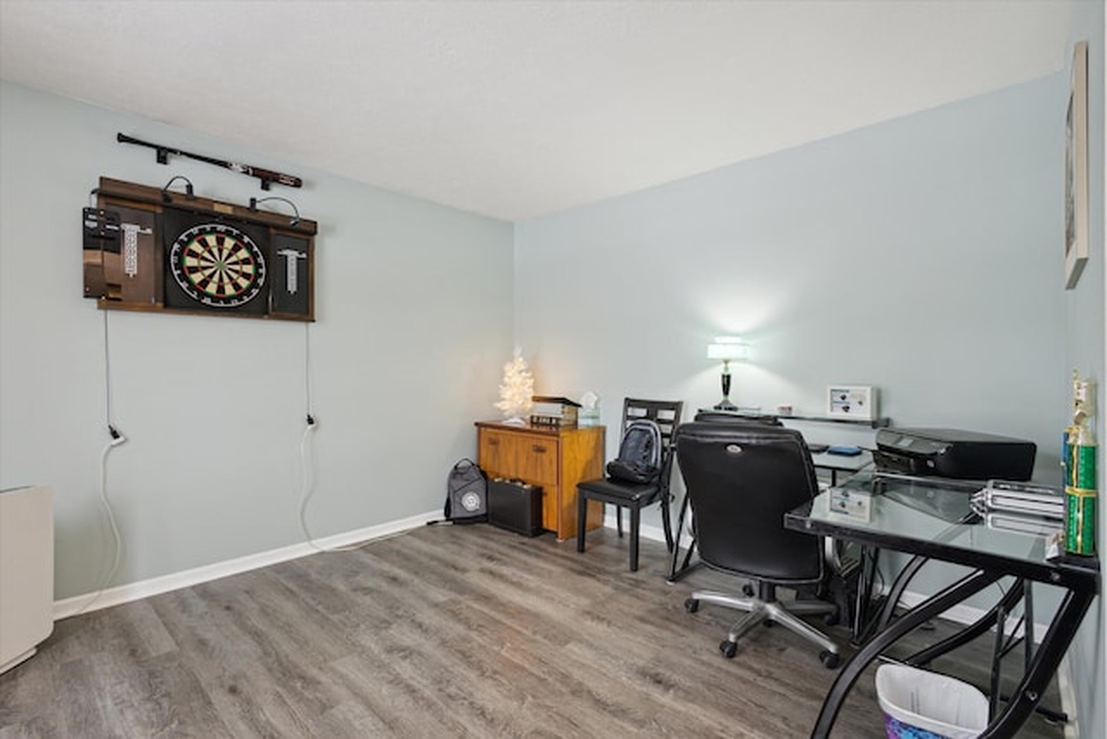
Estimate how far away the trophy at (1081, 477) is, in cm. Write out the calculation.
Endpoints: (1081, 378), (1080, 555)
Physical size ~ 39.4 cm
Size in pixels = sqrt((1081 - 1080)**2 + (555 - 378)**2) = 177 px
Focal length ~ 530 px
Depth = focal length * physical size / size in pixels = 530 * 39.4 / 177 = 118.0 cm
